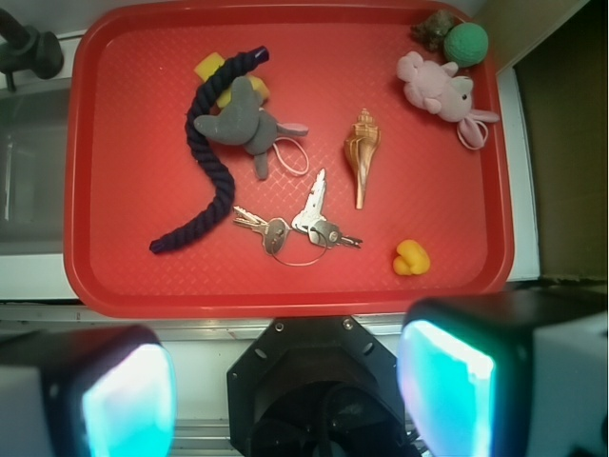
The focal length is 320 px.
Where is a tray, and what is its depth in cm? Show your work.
Pixel: (125, 276)
Edge pixels: (68, 158), (504, 158)
Size in the image = 504 − 68 = 436 px
Actual size ≈ 40.4 cm
Distance from the camera = focal length × actual size ÷ size in the image = 320 × 40.4 ÷ 436 = 29.7 cm
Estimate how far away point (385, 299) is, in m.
0.280
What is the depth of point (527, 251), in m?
0.295
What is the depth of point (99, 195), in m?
0.287
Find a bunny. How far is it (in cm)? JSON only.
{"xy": [436, 86], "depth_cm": 26.4}
